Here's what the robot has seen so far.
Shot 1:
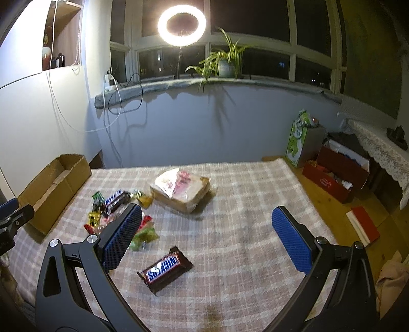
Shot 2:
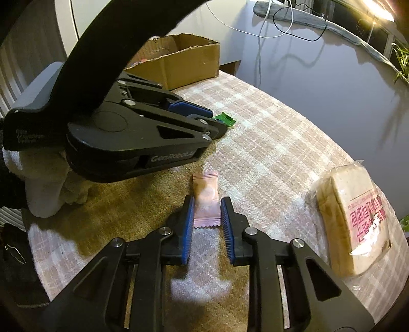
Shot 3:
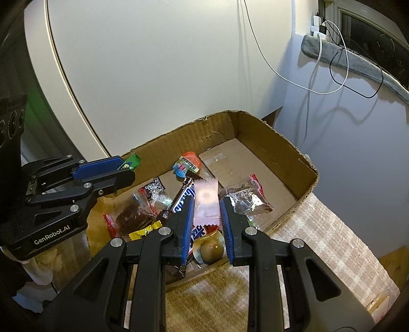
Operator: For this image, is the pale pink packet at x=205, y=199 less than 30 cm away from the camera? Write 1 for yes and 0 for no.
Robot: 1
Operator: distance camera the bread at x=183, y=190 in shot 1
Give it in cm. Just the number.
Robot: 28.8
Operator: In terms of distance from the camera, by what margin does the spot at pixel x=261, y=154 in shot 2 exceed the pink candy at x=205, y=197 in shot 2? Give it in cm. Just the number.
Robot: 3.0
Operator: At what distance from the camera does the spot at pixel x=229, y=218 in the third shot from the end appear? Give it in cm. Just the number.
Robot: 26.8
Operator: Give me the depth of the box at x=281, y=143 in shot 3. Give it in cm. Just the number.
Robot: 18.8
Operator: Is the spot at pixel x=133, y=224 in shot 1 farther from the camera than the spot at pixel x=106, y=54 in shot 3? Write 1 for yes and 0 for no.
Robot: 0
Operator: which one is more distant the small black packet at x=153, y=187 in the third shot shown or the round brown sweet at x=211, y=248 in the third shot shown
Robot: small black packet
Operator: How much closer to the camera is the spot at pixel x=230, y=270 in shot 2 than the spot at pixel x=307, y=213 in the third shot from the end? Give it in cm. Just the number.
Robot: 15.7
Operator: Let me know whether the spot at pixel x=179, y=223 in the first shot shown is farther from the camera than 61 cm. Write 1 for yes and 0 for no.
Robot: 0
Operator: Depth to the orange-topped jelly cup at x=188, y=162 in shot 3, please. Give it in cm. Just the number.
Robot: 22.9
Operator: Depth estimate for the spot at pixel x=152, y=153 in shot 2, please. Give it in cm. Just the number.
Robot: 6.7
